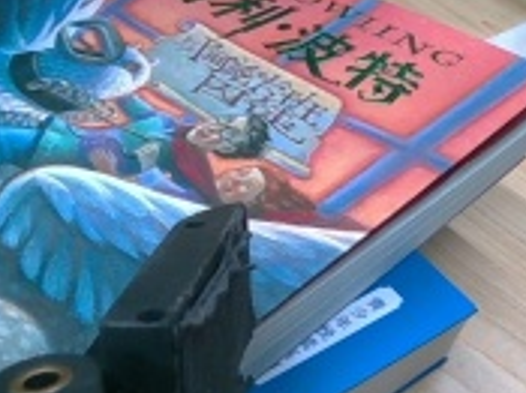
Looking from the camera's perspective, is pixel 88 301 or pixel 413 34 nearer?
pixel 88 301

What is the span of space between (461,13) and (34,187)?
0.843ft

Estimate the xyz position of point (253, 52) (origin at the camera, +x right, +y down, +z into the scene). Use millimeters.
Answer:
(-2, -45, 210)

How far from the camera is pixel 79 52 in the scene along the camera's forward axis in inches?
8.28

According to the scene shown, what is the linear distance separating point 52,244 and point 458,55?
12.7 cm

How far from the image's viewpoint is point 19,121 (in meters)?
0.186

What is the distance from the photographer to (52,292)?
14.7cm

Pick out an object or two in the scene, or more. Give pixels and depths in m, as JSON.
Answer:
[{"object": "blue book", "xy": [373, 331], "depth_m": 0.161}, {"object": "colourful picture-cover book", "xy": [106, 94], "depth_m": 0.196}]

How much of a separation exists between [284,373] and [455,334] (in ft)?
0.169

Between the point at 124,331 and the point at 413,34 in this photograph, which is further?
the point at 413,34

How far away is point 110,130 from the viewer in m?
0.184

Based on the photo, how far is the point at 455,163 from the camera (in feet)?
0.543

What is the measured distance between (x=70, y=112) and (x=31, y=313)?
6.6cm

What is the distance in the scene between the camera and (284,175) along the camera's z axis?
0.552ft

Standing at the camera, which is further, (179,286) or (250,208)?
(250,208)

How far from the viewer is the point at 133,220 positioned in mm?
161

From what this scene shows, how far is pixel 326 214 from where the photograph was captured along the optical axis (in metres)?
0.157

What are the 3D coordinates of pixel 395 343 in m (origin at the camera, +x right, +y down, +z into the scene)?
(0.033, 0.037, 0.159)
